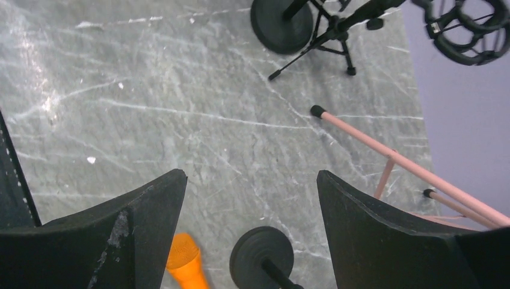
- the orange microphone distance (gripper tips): 25.8 cm
